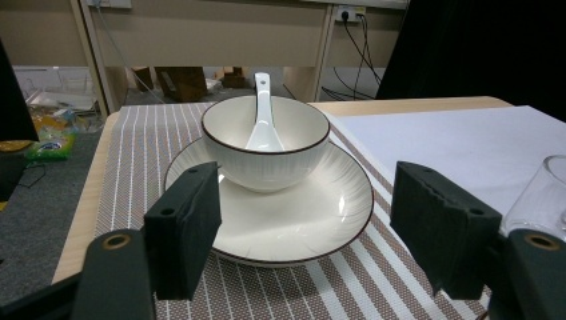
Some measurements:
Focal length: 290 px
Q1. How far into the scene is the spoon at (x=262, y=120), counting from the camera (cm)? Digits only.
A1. 29

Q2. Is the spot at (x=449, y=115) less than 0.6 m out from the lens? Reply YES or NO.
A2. YES

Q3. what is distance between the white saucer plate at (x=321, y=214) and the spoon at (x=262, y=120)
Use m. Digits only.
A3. 0.11

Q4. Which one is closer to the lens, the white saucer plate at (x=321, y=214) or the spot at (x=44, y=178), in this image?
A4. white saucer plate at (x=321, y=214)

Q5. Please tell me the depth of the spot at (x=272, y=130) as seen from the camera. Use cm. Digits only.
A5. 29

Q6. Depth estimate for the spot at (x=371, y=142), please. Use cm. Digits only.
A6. 40

